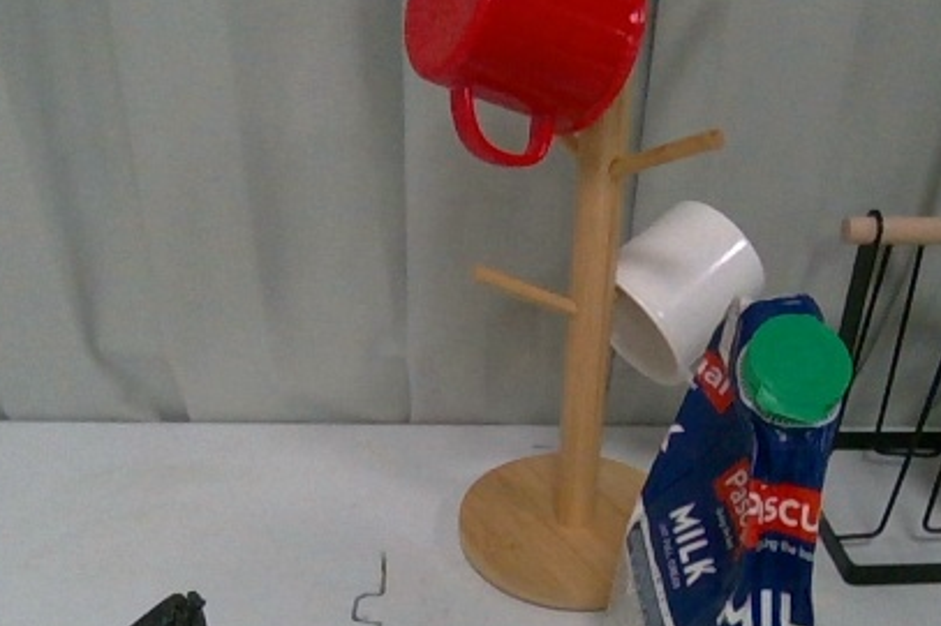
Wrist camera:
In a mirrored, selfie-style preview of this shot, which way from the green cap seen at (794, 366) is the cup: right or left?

right

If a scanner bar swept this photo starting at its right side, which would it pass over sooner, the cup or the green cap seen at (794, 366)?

the green cap

